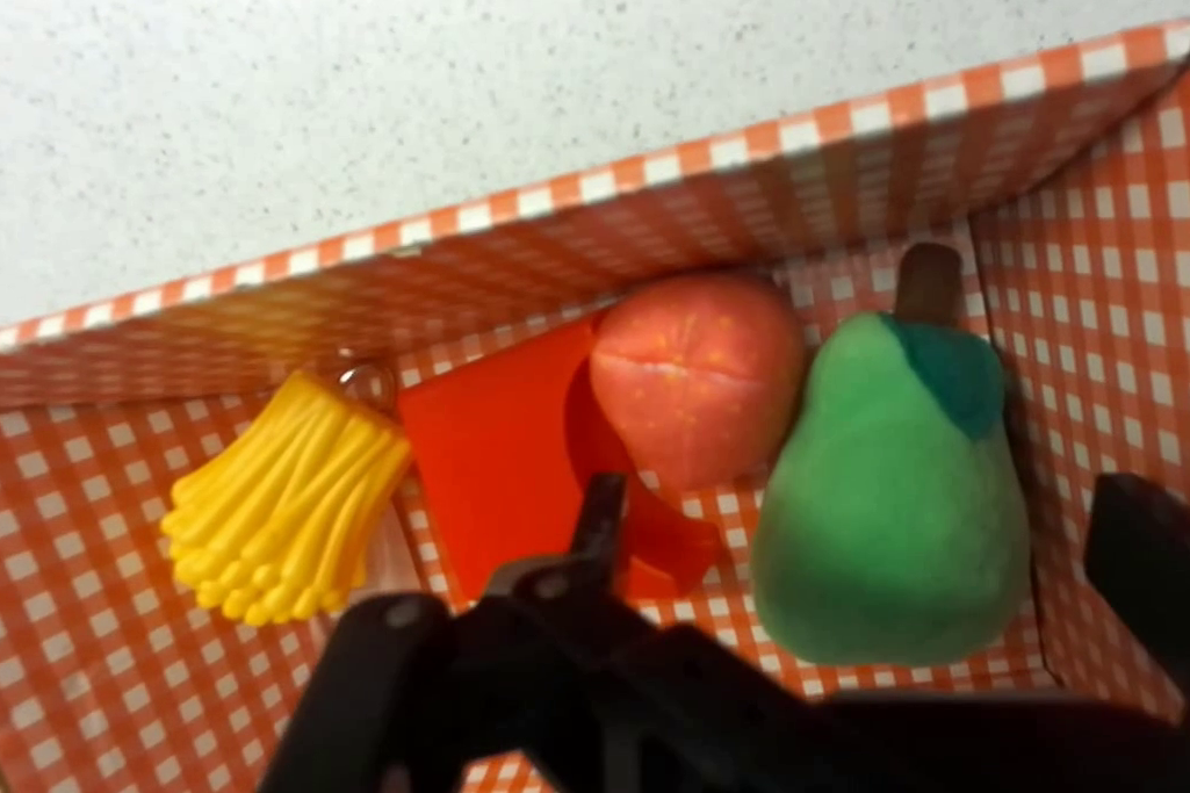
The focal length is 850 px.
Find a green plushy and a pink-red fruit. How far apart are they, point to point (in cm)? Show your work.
Green plushy: at (894, 523), depth ≈ 17.6 cm
Pink-red fruit: at (697, 376), depth ≈ 18.7 cm
Gap in the image plane ≈ 5.1 cm
Depth gap = 18.7 − 17.6 = 1.1 cm
Total distance = √(gap in the image plane² + depth gap²) = √(5.1² + 1.1²) = 5.2 cm
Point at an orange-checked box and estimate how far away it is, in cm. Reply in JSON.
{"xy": [706, 155], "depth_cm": 12.5}
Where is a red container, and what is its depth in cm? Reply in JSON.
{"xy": [497, 465], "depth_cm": 21.9}
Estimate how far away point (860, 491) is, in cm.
17.9
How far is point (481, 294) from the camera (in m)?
0.186
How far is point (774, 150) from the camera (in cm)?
12.2
